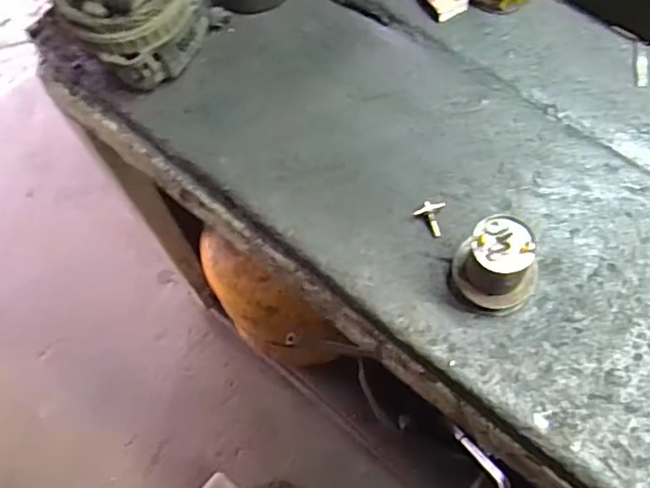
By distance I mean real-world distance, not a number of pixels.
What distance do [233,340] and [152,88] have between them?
0.860 metres

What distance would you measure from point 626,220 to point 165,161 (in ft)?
1.569

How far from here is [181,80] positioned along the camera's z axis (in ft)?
2.230

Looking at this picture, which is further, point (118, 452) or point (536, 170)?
point (118, 452)

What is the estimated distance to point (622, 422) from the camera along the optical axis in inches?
18.81

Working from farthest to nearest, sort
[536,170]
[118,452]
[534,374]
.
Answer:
[118,452], [536,170], [534,374]

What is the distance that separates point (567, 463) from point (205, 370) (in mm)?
1051

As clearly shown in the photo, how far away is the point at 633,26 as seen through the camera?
0.599 m

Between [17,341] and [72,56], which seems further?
[17,341]

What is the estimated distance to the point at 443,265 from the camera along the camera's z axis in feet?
1.827

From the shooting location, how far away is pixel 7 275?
155.6 cm

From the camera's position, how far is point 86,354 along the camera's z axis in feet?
4.749

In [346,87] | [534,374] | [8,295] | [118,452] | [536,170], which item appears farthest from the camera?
[8,295]

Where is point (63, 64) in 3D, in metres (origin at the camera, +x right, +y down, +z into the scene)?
(-0.299, -0.207, 0.707)

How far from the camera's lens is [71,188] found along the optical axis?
1.636m

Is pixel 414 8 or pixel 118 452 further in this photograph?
pixel 118 452

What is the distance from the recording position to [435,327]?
0.530 meters

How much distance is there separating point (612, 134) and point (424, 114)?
19.5cm

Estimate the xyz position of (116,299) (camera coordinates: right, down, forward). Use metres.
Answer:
(-0.490, 0.128, 1.479)

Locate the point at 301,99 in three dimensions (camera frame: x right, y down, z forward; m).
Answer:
(-0.025, -0.160, 0.661)

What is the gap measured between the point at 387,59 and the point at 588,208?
0.898ft

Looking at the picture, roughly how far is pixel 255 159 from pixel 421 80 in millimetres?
201

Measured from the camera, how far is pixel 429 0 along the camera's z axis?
66.3cm
